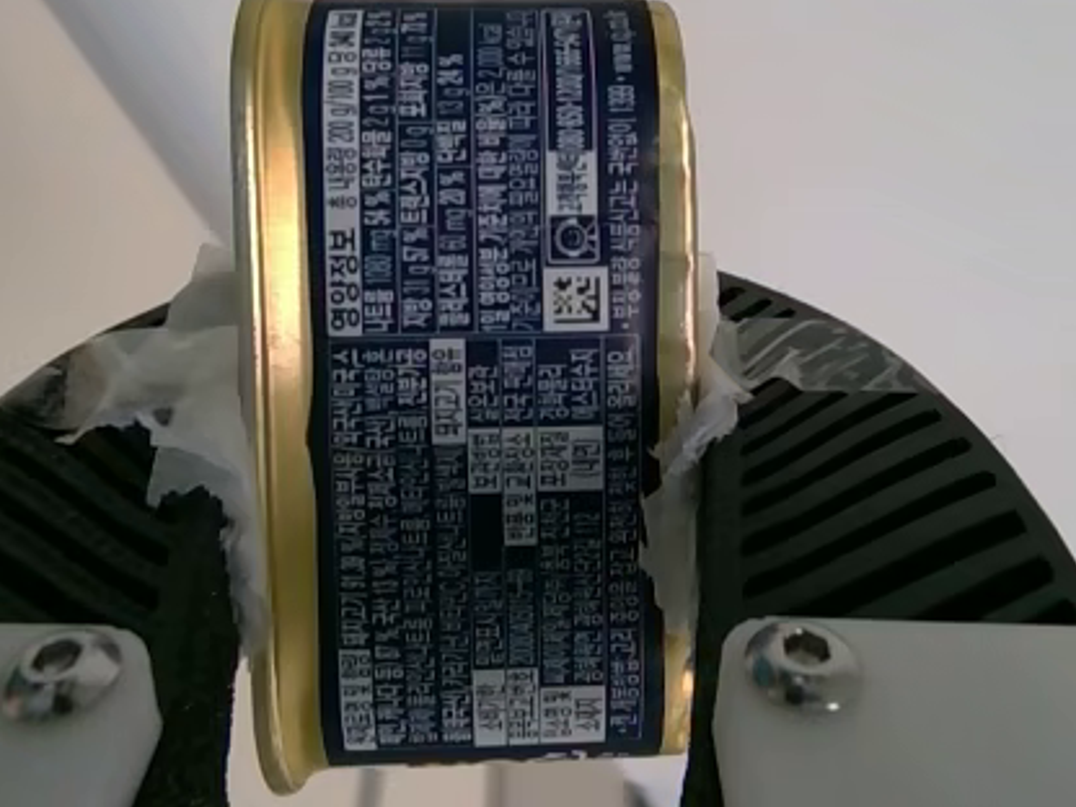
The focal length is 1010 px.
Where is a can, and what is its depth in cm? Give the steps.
Pixel: (469, 169)
Endpoints: (458, 0), (481, 758)
Span in pixels = √((481 - 458)² + (758 - 0)²) = 758 px
Actual span ≈ 7.8 cm
Depth = focal length · actual span / span in pixels = 1010 · 7.8 / 758 = 10.4 cm
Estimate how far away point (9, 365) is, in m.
0.448
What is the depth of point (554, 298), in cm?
10.0
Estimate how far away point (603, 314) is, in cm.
10.0
